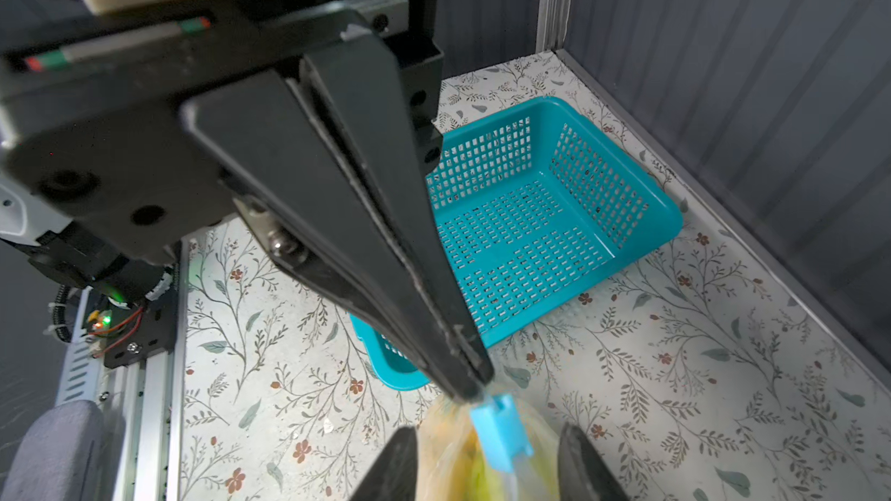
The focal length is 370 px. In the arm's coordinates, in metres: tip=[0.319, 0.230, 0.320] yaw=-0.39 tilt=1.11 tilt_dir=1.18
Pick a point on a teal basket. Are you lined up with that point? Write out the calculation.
Teal basket: pixel (660, 205)
Spot straight below the gripper: (485, 447)
Offset right in the image: about 0.196 m
Offset up in the image: about 0.255 m
Image right, in the arm's axes = (cos(yaw), sin(yaw)) = (cos(-0.39), sin(-0.39)) = (0.925, -0.380)
Image up, in the arm's axes = (-sin(yaw), cos(yaw)) = (0.380, 0.925)
Move = offset right * image right + offset up * image up = 0.196 * (0.925, -0.380) + 0.255 * (0.380, 0.925) = (0.278, 0.161) m
New position = tip + move = (0.319, 0.230) + (0.278, 0.161) = (0.597, 0.391) m
Distance to move = sqrt(0.278^2 + 0.161^2) = 0.321 m
Lined up (within 0.02 m)? 0.321 >= 0.02, so no
